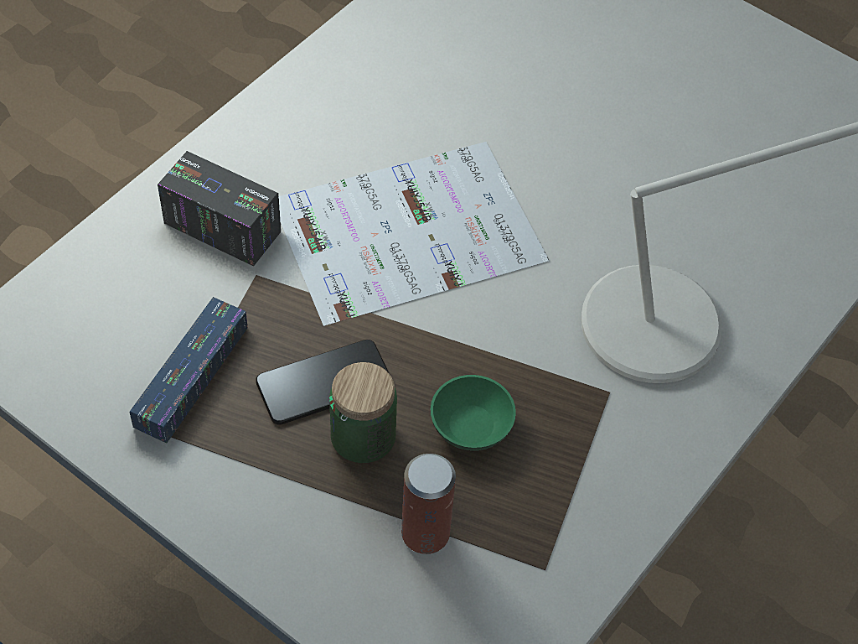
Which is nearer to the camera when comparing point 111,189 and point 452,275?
point 452,275

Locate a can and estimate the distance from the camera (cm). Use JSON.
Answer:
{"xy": [427, 503], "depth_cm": 153.3}

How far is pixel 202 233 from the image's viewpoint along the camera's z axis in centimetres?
185.3

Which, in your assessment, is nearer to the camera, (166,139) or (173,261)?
(173,261)

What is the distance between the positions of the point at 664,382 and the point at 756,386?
11.0 cm

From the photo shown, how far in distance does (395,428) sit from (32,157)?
131.3cm

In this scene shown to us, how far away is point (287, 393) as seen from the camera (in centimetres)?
173.4

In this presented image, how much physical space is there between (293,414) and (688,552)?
0.857 metres

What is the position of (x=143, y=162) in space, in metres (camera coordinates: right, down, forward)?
(-0.520, -0.291, 2.734)

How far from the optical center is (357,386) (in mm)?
1627

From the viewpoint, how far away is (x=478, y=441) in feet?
5.615

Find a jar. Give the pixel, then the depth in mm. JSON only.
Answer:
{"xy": [363, 412], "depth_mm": 1609}

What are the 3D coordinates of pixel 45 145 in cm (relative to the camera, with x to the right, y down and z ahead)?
(-70.3, -32.3, 274.8)

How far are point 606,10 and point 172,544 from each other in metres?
1.004

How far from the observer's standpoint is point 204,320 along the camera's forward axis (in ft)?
5.759

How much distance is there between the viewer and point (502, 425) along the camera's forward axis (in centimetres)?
171.6

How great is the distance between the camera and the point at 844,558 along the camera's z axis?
232.4 cm

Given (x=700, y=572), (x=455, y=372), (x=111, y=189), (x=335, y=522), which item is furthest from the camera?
(x=111, y=189)

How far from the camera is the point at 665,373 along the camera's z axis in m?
1.760
